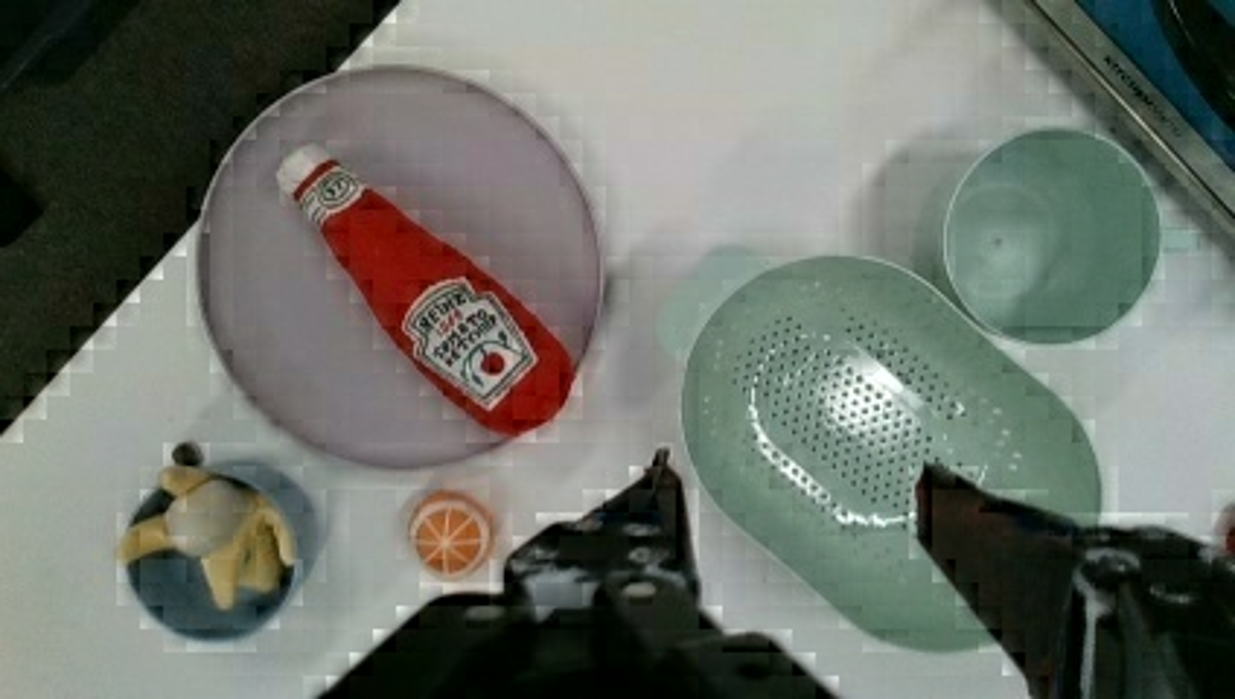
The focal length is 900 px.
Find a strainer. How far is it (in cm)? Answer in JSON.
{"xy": [889, 438], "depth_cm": 56.5}
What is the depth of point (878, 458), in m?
0.56
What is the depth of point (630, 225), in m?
0.59
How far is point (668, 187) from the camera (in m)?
0.59
